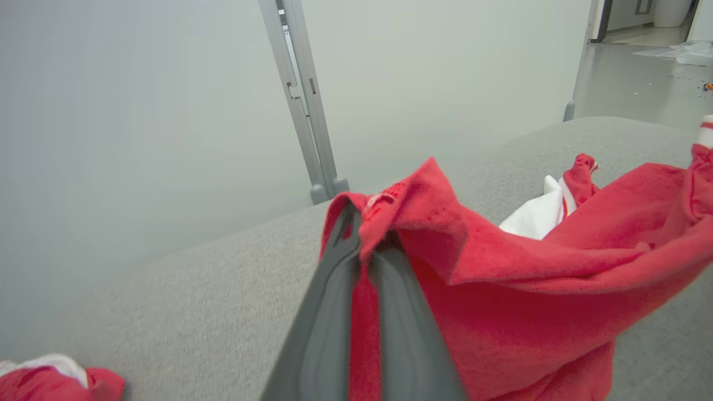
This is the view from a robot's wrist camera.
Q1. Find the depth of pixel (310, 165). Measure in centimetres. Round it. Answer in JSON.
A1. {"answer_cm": 70}

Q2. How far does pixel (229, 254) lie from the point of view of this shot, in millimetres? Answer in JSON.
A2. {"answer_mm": 339}

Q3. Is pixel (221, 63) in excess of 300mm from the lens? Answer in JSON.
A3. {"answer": true}

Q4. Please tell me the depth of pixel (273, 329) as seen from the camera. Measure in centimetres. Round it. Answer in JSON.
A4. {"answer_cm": 23}

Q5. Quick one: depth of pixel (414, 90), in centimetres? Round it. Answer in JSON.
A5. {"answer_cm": 72}

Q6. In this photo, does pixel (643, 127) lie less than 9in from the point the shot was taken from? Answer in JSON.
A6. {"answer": false}

